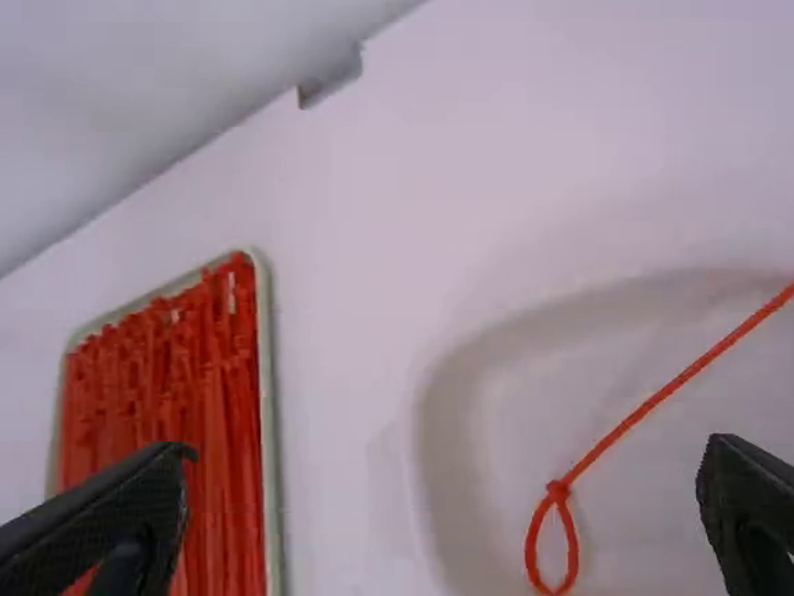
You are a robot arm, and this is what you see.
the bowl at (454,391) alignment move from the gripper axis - Right 0.4 centimetres, then down 10.1 centimetres
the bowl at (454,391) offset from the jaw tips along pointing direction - 15.0 centimetres
